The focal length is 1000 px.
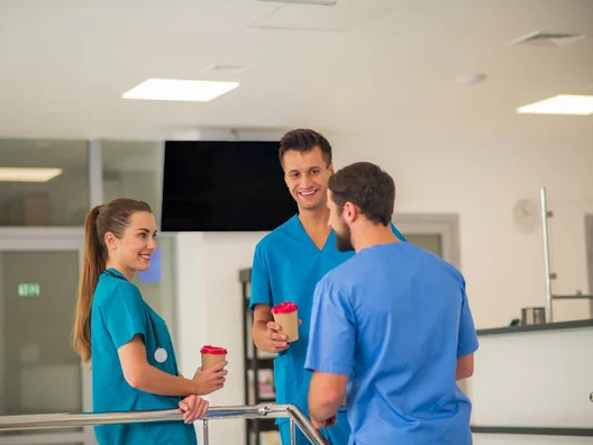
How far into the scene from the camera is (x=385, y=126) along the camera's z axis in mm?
7876

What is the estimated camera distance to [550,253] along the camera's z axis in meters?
8.63

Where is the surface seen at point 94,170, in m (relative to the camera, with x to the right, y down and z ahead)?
(-1.58, -0.41, 7.84)

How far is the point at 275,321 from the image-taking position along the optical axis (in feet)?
8.45

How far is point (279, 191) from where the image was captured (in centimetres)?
655

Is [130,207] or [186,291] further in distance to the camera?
[186,291]

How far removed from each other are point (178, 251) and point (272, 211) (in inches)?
70.1

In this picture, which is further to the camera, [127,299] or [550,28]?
[550,28]

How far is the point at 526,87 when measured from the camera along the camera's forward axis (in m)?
6.77

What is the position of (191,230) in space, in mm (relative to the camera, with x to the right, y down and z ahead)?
(-686, 55, 6540)

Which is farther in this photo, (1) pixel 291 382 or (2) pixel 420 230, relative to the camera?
(2) pixel 420 230

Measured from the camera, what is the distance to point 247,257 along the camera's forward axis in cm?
783

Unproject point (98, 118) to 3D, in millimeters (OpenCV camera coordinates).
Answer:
(-1402, -735, 7075)

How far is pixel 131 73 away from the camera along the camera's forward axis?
230 inches

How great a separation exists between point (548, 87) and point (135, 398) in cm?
496

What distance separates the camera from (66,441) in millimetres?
7643

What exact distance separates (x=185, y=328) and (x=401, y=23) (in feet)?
12.2

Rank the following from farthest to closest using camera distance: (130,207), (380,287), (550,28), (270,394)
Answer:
(270,394) → (550,28) → (130,207) → (380,287)

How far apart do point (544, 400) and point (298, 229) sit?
278 centimetres

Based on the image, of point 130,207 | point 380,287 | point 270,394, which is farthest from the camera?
point 270,394

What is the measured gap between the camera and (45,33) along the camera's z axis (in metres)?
4.98

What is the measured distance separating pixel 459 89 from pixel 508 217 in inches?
88.7

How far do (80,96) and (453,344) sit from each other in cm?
458
